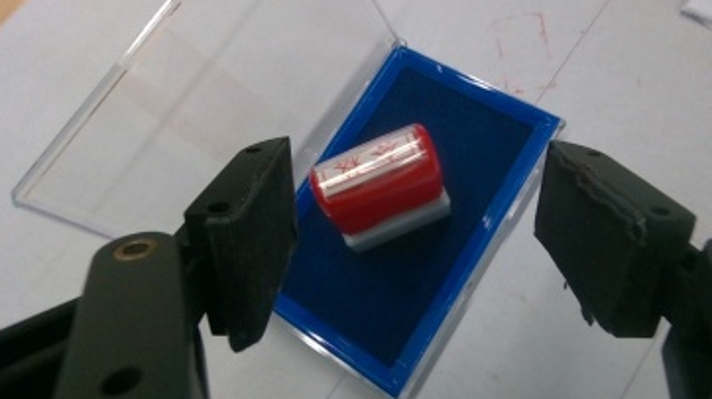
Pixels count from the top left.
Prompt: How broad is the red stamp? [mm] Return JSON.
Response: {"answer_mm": 39}

